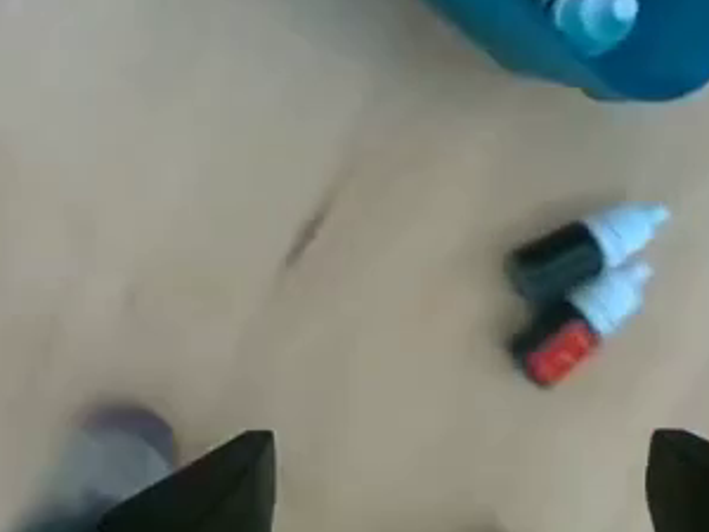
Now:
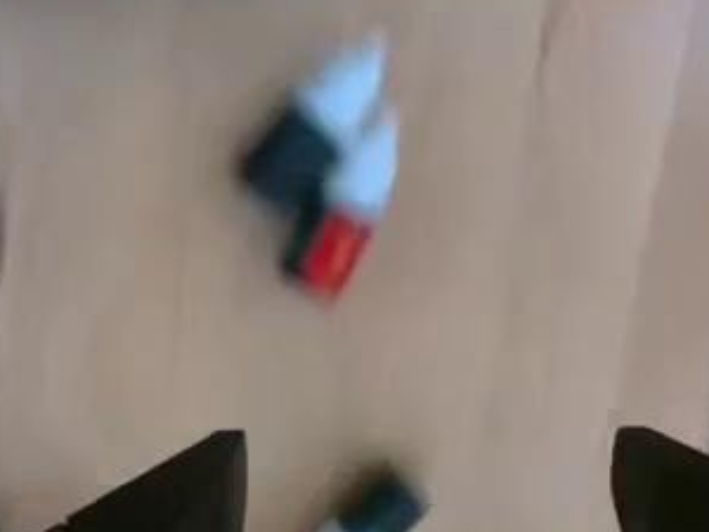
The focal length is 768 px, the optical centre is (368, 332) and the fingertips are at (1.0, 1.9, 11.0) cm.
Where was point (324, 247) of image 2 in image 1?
[556, 346]
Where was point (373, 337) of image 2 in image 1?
[557, 433]
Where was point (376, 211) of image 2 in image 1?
[610, 330]
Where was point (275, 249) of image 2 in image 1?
[509, 336]
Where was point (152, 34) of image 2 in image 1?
[485, 144]
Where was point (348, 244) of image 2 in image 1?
[575, 350]
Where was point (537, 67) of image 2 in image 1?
out of view
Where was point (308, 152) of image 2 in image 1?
[583, 260]
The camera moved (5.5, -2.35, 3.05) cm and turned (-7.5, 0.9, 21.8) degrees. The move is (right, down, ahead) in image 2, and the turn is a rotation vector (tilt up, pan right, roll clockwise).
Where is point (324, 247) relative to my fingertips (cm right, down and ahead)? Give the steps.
Match in image 1: (556, 346)
Lens distortion: small
With the camera's turn undone = (556, 346) rotated by (7.5, -0.9, -21.8) degrees = (518, 178)
Shift in x = 518 - 324 = 194 px
Pixels from centre = 518 - 368 = 150 px
Depth = (focal length × move right - pixels from centre × move ahead) / shift = (768 × 5.5 - 150 × 3.05) / 194 = (4224 - 457.5) / 194 = 3766.5 / 194 = 19.4 cm
Right of the camera = (x - centre x) × depth / focal length = (324 - 368) × 19.4 / 768 = -1.1 cm
Down from the camera = (y - centre y) × depth / focal length = (247 - 332) × 19.4 / 768 = -2.1 cm
From the fingertips = (right, down, depth) - fingertips = (-1.1, -2.1, 19.4) - (1.0, 1.9, 11.0) = (-2.1, -4.0, 8.4) cm
Would the fingertips close on that exact spot? no
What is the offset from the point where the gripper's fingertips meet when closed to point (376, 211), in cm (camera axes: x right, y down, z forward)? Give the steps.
Match in image 1: (610, 330)
Lens distortion: small
With the camera's turn undone = (610, 330) rotated by (7.5, -0.9, -21.8) degrees = (564, 142)
Shift in x = 564 - 376 = 188 px
Pixels from centre = 564 - 368 = 196 px
Depth = (focal length × move right - pixels from centre × move ahead) / shift = (768 × 5.5 - 196 × 3.05) / 188 = (4224 - 597.8) / 188 = 3626.2 / 188 = 19.3 cm
Right of the camera = (x - centre x) × depth / focal length = (376 - 368) × 19.3 / 768 = 0.2 cm
Down from the camera = (y - centre y) × depth / focal length = (211 - 332) × 19.3 / 768 = -3.0 cm
From the fingertips = (right, down, depth) - fingertips = (0.2, -3.0, 19.3) - (1.0, 1.9, 11.0) = (-0.8, -4.9, 8.3) cm
Would the fingertips close on that exact spot? no
